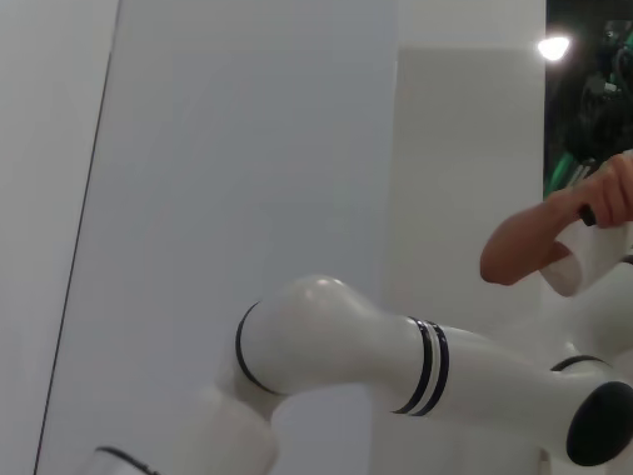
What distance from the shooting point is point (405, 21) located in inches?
86.41

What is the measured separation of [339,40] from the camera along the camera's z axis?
1070 millimetres

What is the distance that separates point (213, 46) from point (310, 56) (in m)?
0.14

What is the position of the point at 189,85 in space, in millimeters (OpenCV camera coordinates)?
(-175, -210, 1049)

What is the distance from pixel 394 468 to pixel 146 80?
117.4 centimetres

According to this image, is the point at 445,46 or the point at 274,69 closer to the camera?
the point at 274,69

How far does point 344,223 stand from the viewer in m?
0.99

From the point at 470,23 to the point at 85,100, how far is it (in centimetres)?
147.2

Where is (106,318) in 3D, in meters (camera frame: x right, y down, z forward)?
(-0.260, 0.100, 0.955)

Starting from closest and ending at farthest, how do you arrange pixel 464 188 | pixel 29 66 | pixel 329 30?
pixel 29 66, pixel 329 30, pixel 464 188

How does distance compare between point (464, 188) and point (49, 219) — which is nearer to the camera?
point (49, 219)

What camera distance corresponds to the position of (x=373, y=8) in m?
1.09

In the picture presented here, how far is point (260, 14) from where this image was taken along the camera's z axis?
108.1 centimetres

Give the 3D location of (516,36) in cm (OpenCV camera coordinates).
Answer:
(56.9, -57.4, 217.1)

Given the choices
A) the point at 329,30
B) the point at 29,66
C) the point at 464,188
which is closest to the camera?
the point at 29,66

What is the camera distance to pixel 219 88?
1048 millimetres

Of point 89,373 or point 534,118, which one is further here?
point 534,118

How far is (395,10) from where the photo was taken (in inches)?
42.77

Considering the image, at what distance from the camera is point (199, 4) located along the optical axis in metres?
1.09

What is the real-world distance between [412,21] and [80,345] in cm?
156.6

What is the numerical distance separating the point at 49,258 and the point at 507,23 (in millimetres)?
1664

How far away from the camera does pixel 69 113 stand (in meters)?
0.95

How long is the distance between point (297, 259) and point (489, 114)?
1294 mm
